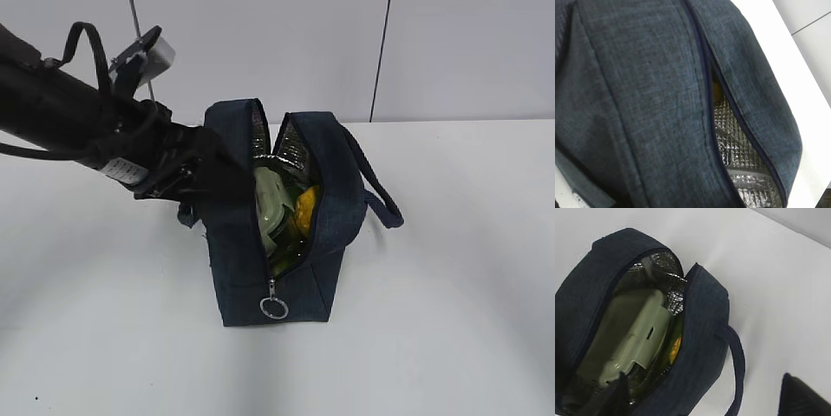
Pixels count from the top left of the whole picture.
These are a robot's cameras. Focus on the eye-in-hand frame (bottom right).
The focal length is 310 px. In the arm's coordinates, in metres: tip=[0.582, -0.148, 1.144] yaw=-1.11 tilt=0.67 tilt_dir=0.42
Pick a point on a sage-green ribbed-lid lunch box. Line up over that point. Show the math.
Sage-green ribbed-lid lunch box: pixel (633, 341)
Where the gripper would land: (693, 407)
Gap right in the image ≈ -0.072 m
Gap up in the image ≈ 0.077 m
Image right, in the arm's axes = (cos(yaw), sin(yaw)) = (cos(-1.11), sin(-1.11)) = (0.445, -0.896)
Image up, in the arm's axes = (-sin(yaw), cos(yaw)) = (0.896, 0.445)
Move = gap right × image right + gap up × image up = -0.072 × (0.445, -0.896) + 0.077 × (0.896, 0.445) = (0.037, 0.099) m
New position = tip + move = (0.582, -0.148) + (0.037, 0.099) = (0.619, -0.049) m
Distance to move = √(0.037² + 0.099²) = 0.106 m
Lined up already (within 0.02 m)? 0.106 ≥ 0.02, so no
